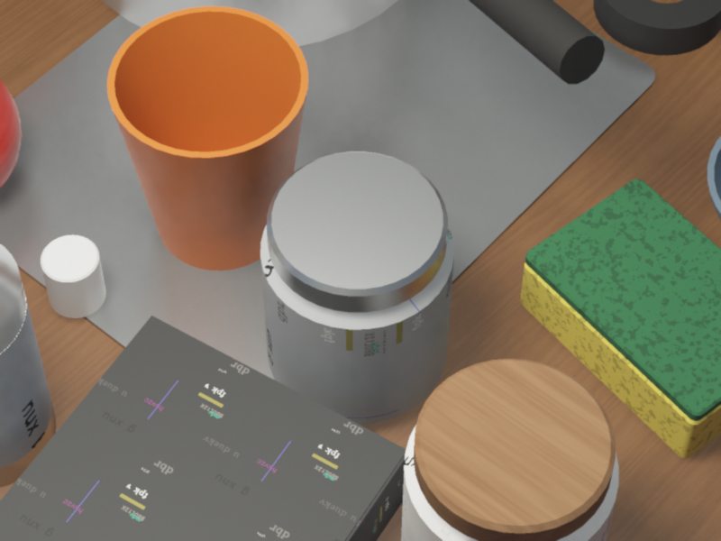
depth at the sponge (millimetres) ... 788
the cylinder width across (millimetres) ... 24
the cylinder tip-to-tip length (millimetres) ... 36
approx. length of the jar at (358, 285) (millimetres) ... 115
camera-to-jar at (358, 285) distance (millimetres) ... 719
